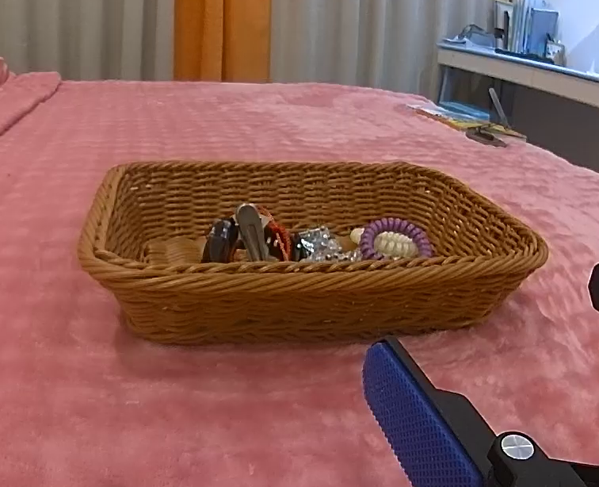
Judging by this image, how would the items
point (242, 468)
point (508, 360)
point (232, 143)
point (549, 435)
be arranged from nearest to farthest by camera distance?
point (242, 468) → point (549, 435) → point (508, 360) → point (232, 143)

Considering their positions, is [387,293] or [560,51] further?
[560,51]

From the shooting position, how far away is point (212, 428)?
0.210 m

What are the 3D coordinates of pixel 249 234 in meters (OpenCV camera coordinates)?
(-0.030, -0.006, 0.298)

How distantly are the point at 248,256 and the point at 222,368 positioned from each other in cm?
7.6

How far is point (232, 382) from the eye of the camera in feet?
0.796

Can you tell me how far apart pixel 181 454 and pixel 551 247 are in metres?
0.410

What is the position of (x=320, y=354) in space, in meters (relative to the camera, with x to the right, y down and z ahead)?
(0.014, 0.062, 0.274)

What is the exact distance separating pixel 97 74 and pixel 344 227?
1.745 meters

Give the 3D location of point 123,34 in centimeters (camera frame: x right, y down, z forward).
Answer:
(-67.6, -84.6, 174.2)

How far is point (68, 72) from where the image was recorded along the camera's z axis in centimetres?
175.7

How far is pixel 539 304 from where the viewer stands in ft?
1.149

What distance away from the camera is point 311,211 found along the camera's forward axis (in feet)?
1.331

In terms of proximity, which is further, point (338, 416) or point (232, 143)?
point (232, 143)

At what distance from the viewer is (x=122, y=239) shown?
0.297 meters

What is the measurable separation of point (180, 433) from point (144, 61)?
6.268ft

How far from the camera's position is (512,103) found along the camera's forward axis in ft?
7.615

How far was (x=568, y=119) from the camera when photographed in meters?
1.908

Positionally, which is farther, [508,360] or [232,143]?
[232,143]

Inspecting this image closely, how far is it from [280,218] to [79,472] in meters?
0.266

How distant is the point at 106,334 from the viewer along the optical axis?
0.261 meters

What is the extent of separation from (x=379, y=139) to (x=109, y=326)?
630 millimetres

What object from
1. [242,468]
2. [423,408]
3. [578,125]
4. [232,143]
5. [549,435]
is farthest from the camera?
[578,125]
